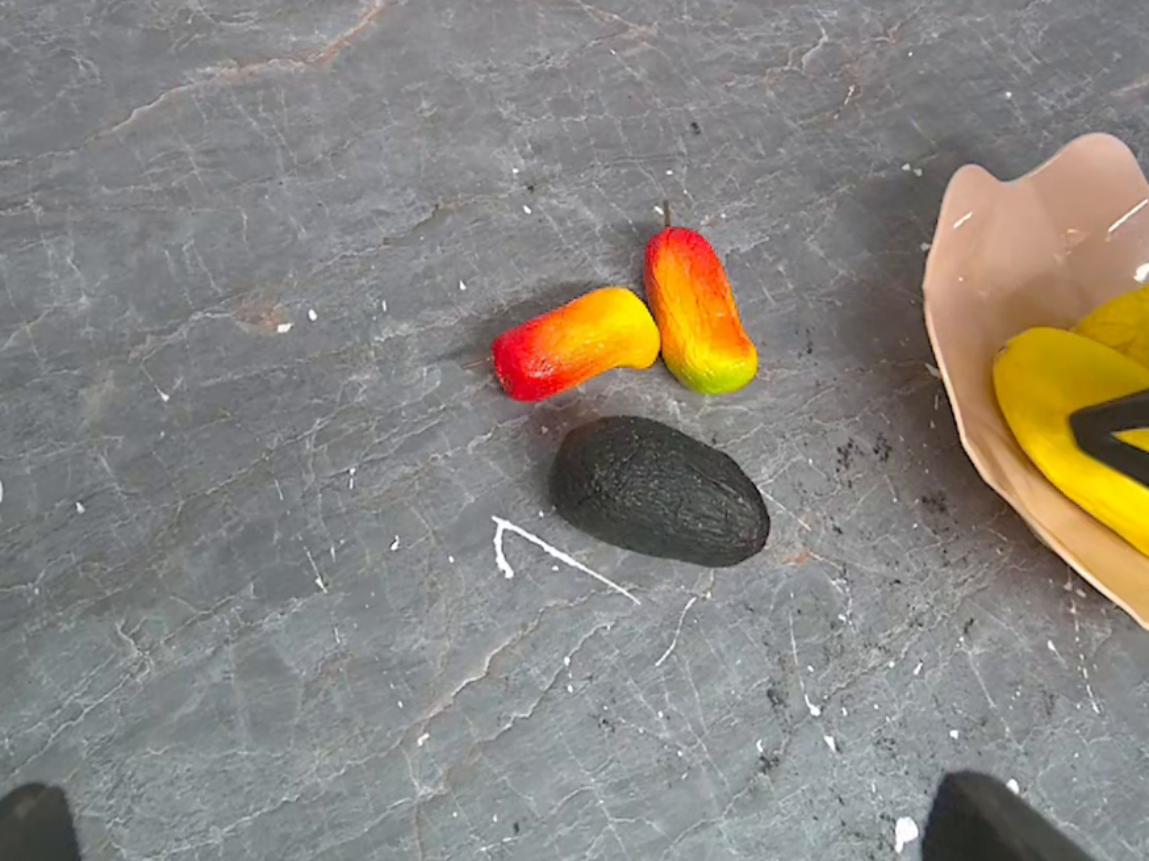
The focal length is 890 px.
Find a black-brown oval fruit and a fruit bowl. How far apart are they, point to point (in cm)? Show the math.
Black-brown oval fruit: pixel (651, 490), depth: about 35.0 cm
Fruit bowl: pixel (1062, 238), depth: about 46.8 cm
Gap across the image: about 26.0 cm
Depth gap = 46.8 - 35.0 = 11.8 cm
Total distance = sqrt(gap across the image^2 + depth gap^2) = sqrt(26.0^2 + 11.8^2) = 28.6 cm
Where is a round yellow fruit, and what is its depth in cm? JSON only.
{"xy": [1053, 370], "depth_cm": 39.3}
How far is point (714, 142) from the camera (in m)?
0.504
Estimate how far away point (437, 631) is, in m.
0.351
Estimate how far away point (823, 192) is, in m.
0.499
